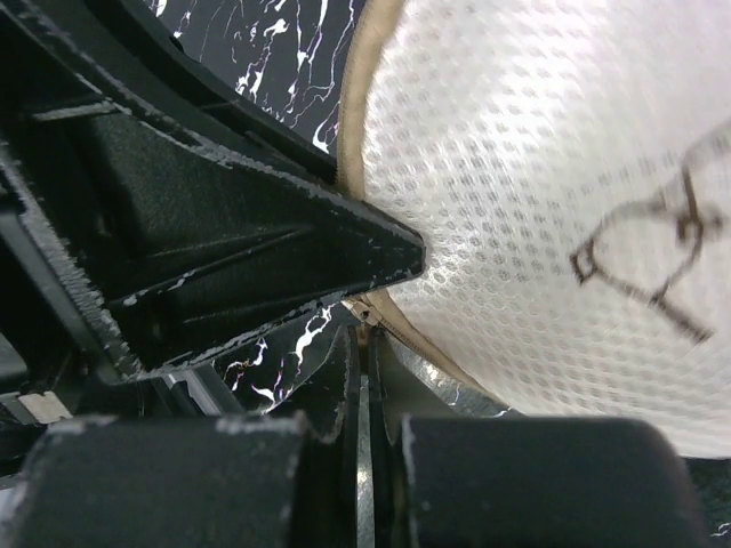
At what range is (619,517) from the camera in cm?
3.0

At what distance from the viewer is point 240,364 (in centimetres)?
31.5

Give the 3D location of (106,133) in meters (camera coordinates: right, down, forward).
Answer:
(-0.049, -0.027, 0.083)

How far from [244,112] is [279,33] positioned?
0.221 metres

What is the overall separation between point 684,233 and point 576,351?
38mm

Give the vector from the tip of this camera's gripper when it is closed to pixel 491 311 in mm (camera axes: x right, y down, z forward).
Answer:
(35, -11, -28)

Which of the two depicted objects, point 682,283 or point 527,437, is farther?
point 682,283

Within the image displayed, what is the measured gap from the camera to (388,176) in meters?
0.118

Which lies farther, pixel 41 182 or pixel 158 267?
pixel 158 267

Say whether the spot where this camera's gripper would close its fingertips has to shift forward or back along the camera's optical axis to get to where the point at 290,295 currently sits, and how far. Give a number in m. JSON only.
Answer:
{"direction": "back", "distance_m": 0.031}

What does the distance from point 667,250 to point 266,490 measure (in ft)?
0.332

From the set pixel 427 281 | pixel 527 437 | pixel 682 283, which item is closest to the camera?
pixel 527 437

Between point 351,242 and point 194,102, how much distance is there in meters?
0.052

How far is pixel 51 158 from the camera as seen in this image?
0.262 feet

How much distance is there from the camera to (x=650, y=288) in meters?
0.103

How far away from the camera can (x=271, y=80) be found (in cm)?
30.2

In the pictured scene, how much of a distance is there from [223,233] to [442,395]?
0.518 feet

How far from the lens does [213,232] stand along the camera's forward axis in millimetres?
103

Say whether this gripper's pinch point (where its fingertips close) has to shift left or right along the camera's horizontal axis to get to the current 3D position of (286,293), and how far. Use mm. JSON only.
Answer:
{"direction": "left", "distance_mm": 20}

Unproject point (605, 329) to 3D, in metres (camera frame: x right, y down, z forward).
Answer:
(0.058, 0.012, 0.110)

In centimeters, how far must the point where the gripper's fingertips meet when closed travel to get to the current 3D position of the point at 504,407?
9.7

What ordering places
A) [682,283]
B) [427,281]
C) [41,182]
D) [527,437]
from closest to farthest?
[527,437]
[41,182]
[682,283]
[427,281]

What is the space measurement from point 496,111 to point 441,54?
18mm

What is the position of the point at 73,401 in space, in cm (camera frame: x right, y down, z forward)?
(-6.5, 2.7, 9.8)

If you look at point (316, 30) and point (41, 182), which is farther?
point (316, 30)

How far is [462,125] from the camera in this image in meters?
0.107

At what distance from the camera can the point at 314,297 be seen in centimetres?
12.0
